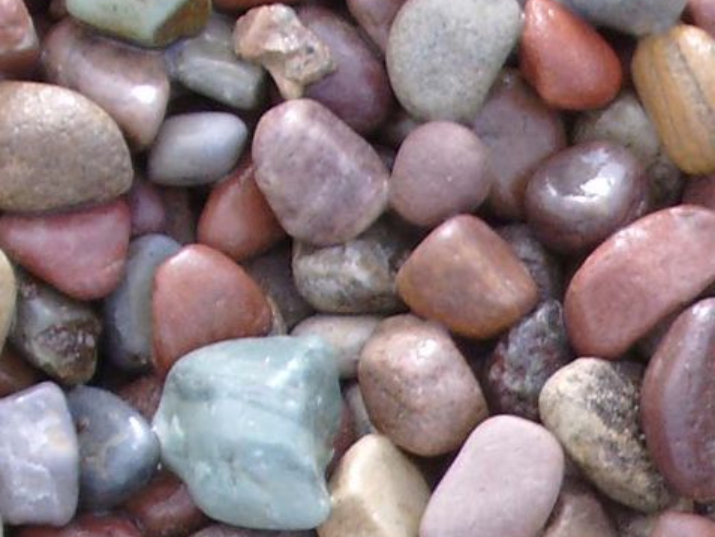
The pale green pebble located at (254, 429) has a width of 3cm.
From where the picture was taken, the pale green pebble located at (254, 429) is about 45cm away.
